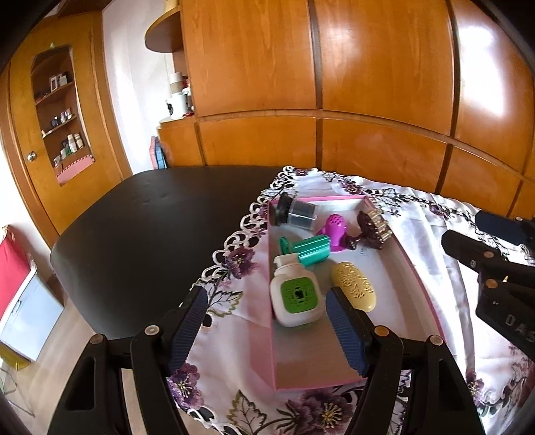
### If a sheet were pulled sideways across the picture so it covered the magenta perforated dome at pixel (334,230) before the worktop at pixel (140,241), which side would it come from, right or left?
1) right 2) left
1)

### If this photo were rotated 90 degrees counterclockwise, would the round flange at pixel (306,249) be below or above the worktop at pixel (140,241)?
1) below 2) above
2)

### If the camera swivels sideways, in which direction, left or right, does the shallow pink-edged box at pixel (415,287) get centred before it is lost?
1) left 2) right
2)

### If the worktop at pixel (140,241) gets picked up only if it is not closer to the camera than the green square panel at pixel (296,295), does the worktop at pixel (140,241) get picked up?
1) no 2) yes
2)

### If the shallow pink-edged box at pixel (415,287) were pushed a little toward the left edge of the frame, would it get farther from the centre?
1) no 2) yes
1)

